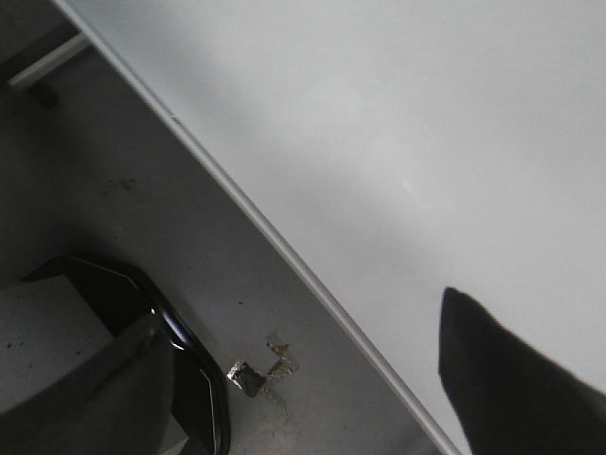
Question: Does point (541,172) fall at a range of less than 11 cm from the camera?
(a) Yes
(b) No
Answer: b

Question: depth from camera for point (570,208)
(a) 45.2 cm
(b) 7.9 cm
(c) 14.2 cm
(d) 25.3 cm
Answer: d

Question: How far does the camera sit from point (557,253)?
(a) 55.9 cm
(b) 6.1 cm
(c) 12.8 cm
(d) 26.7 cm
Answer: d

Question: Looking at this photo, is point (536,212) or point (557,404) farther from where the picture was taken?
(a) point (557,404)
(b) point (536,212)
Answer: b

